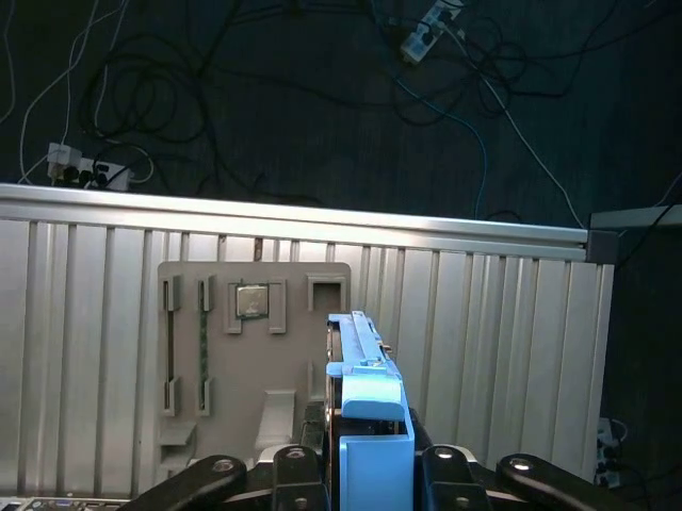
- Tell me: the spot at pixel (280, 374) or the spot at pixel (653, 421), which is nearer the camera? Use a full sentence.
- When the spot at pixel (280, 374) and the spot at pixel (653, 421) are compared by distance to the camera, the closer is the spot at pixel (280, 374).
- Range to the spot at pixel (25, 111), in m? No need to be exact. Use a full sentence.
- The spot at pixel (25, 111) lies at roughly 1.2 m from the camera.
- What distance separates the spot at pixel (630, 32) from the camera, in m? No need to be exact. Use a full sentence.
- From the lens, the spot at pixel (630, 32) is about 1.3 m away.
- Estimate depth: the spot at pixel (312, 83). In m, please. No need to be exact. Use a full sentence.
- From where the picture was taken, the spot at pixel (312, 83) is about 1.3 m away.
